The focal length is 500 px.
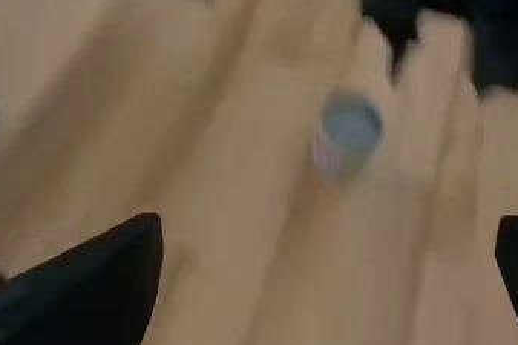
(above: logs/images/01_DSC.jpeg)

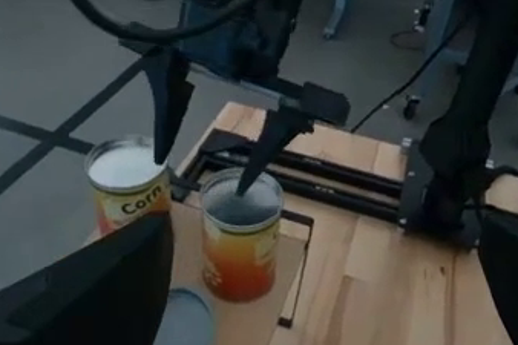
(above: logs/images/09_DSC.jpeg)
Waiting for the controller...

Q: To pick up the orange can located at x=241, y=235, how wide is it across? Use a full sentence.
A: A gripper closing on the orange can located at x=241, y=235 needs an opening of about 5.9 centimetres.
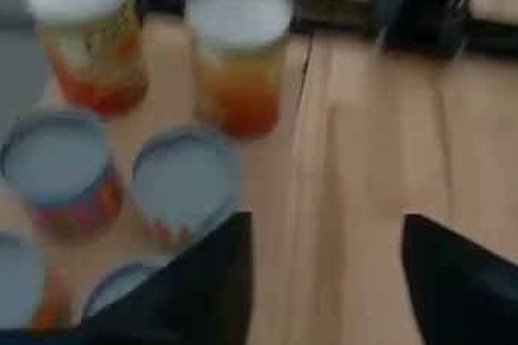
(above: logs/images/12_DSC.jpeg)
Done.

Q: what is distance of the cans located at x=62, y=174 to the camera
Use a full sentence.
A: The camera depth at the cans located at x=62, y=174 is 28.3 centimetres.
